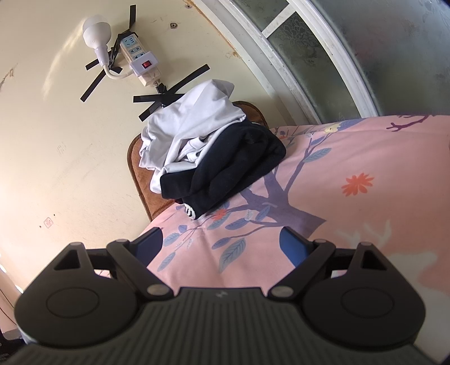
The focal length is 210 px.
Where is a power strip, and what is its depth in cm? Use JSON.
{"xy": [138, 59], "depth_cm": 41.8}
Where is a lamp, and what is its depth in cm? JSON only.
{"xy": [97, 35], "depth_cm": 36.7}
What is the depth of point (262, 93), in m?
0.58
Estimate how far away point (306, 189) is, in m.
0.22
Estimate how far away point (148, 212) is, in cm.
53.0
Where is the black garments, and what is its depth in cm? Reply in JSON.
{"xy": [233, 166], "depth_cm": 30.2}
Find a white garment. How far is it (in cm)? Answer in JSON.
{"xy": [194, 132], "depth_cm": 31.5}
